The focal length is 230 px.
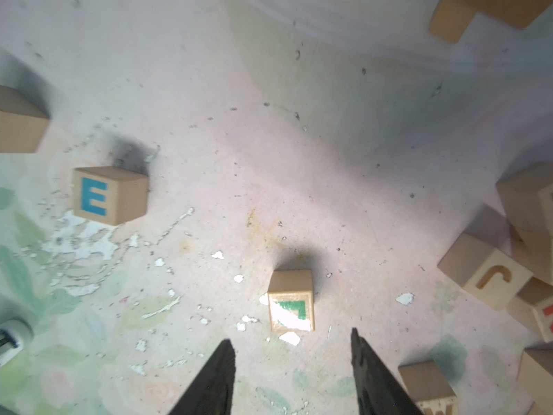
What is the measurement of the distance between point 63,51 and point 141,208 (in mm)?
108

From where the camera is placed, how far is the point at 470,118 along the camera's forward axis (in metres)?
0.14

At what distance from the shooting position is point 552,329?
13.6 centimetres

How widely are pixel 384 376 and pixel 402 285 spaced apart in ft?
0.39

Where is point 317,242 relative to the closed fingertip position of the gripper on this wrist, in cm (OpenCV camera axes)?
(2.5, -2.9, 7.7)

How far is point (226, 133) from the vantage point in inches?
6.44

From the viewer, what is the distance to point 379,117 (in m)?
0.15

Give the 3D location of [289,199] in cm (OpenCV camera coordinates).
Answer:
(1.0, -0.5, 16.7)

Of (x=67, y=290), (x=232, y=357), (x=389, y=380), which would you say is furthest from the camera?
(x=67, y=290)

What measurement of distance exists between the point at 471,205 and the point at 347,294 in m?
0.10

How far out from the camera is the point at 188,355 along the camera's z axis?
0.657ft

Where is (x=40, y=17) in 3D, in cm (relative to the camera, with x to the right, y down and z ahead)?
(-15.3, -11.5, 16.3)

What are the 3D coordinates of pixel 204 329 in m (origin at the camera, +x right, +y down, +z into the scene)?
(-0.060, 0.095, 0.194)

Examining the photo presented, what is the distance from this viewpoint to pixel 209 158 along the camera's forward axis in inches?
6.61

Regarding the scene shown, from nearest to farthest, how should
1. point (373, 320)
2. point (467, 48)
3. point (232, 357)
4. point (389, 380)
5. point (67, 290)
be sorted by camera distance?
1. point (389, 380)
2. point (232, 357)
3. point (467, 48)
4. point (373, 320)
5. point (67, 290)

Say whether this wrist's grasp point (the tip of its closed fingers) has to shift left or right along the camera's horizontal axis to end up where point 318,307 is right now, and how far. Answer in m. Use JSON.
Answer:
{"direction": "right", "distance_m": 0.028}

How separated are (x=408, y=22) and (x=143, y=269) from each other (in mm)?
243

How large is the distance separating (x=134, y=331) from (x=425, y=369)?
24.0cm

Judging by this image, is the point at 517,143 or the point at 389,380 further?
the point at 517,143

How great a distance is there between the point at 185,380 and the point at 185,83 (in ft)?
0.74

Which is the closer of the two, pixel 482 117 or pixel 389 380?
pixel 389 380

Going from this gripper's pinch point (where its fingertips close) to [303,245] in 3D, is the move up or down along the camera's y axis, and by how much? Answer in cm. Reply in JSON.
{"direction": "up", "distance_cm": 2.7}

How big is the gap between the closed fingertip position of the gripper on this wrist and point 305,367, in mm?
123

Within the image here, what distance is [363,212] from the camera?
16.3cm

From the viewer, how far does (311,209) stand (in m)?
0.17

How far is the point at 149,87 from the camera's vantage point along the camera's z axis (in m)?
0.16

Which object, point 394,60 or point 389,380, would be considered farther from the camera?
point 394,60
